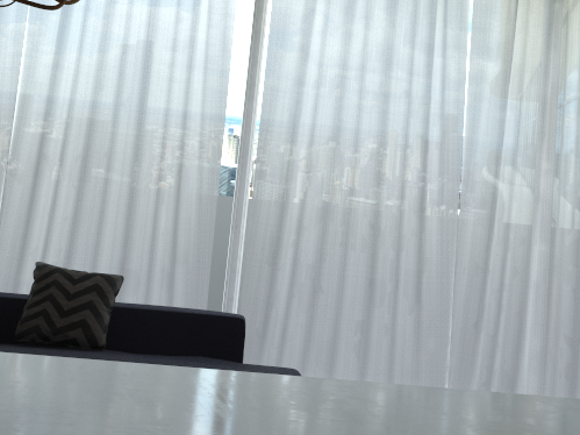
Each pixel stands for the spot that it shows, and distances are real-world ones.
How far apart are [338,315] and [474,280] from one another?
2.48 feet

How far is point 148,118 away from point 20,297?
119 centimetres

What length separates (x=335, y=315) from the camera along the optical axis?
18.1 feet

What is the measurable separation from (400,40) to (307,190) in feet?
3.20

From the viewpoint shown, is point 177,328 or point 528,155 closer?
point 177,328

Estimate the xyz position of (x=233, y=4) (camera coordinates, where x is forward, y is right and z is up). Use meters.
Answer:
(5.52, -0.31, 1.16)

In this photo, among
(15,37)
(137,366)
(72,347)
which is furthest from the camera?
(15,37)

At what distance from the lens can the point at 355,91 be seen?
5.54 meters

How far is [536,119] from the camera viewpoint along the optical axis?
5.58 m

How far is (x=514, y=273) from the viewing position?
5618mm

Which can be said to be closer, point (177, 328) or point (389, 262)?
point (177, 328)

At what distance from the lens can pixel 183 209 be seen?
18.0 ft

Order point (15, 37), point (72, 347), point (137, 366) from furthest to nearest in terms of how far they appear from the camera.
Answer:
point (15, 37), point (72, 347), point (137, 366)

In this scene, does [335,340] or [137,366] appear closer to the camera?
[137,366]

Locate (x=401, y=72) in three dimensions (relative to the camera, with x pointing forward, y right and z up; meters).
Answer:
(5.58, 0.61, 0.79)

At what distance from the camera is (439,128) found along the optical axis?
18.2ft

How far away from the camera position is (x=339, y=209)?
5540 mm

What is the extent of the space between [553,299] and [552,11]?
157cm

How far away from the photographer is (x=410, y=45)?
5.53 metres

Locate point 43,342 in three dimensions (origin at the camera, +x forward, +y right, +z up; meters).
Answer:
(4.63, -1.07, -0.53)

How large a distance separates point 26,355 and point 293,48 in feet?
14.4

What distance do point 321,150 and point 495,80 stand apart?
3.42 ft

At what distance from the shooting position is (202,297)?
551 centimetres
